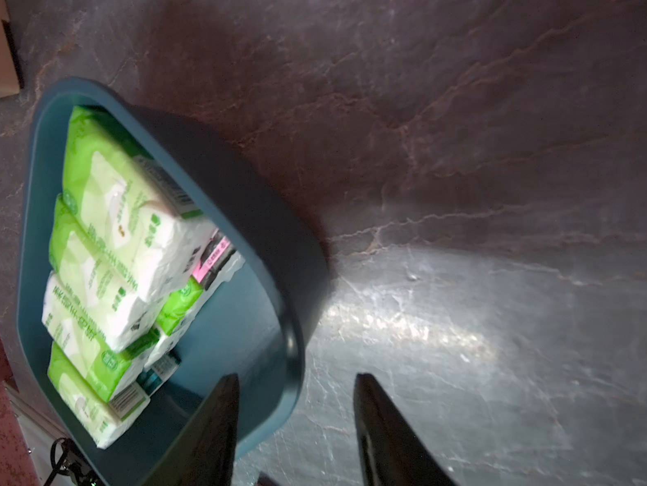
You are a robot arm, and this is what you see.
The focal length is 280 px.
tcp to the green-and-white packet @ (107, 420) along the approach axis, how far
0.050 metres
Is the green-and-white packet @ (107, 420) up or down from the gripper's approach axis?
down
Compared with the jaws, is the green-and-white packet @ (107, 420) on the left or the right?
left
